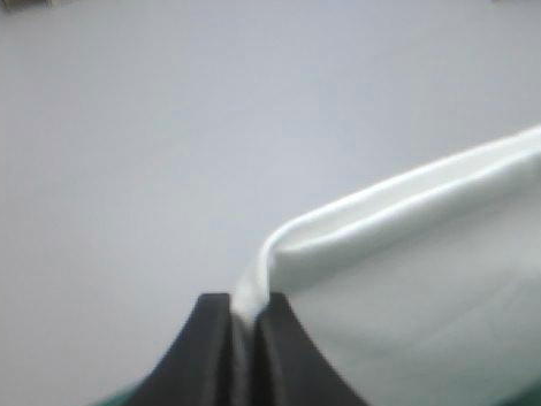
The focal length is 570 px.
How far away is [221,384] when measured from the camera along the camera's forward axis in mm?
90

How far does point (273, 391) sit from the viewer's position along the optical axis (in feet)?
0.272

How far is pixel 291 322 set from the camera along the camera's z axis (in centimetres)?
10.2

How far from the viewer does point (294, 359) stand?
0.294 ft

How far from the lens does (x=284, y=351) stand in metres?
0.092

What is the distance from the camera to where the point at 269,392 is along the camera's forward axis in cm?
8.6

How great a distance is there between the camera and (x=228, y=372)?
0.353 ft

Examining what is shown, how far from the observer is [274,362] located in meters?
0.089

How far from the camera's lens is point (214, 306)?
0.354ft
